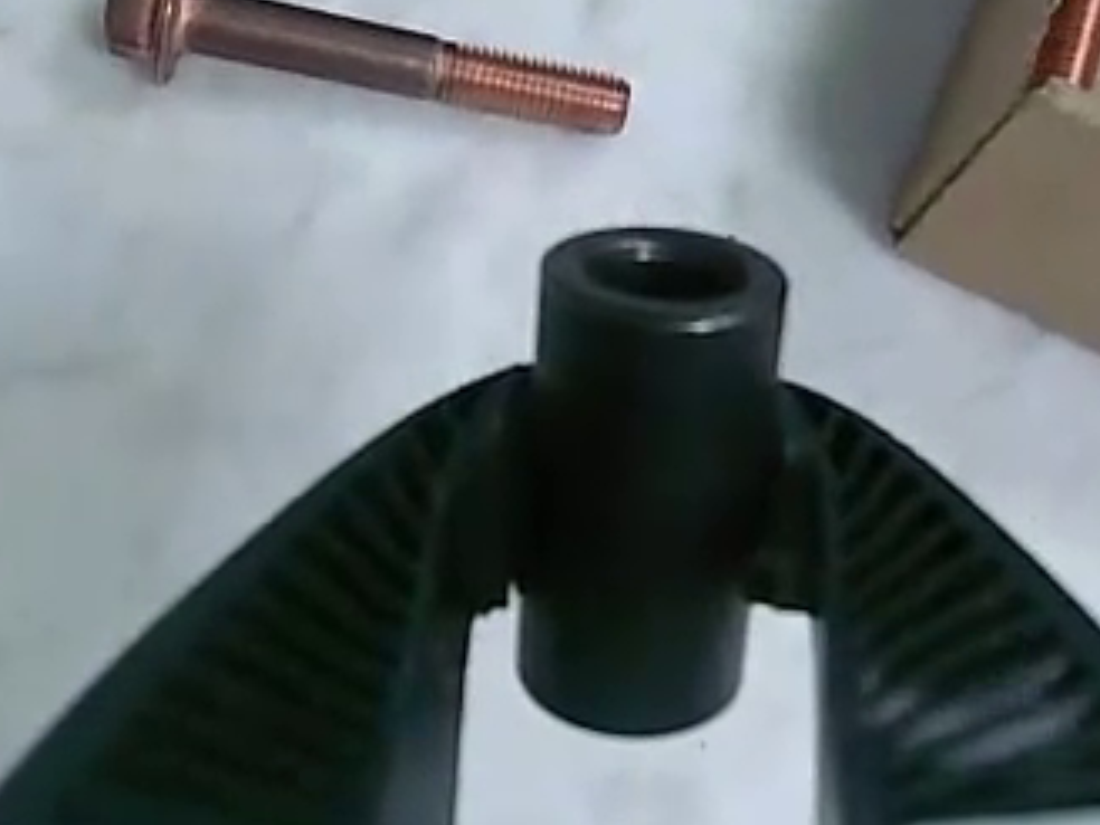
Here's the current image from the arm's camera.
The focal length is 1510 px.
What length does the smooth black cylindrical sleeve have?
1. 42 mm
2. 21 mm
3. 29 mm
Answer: 1. 42 mm
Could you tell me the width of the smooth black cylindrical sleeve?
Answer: 21 mm.
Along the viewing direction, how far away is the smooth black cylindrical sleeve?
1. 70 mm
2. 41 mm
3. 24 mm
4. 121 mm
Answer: 4. 121 mm
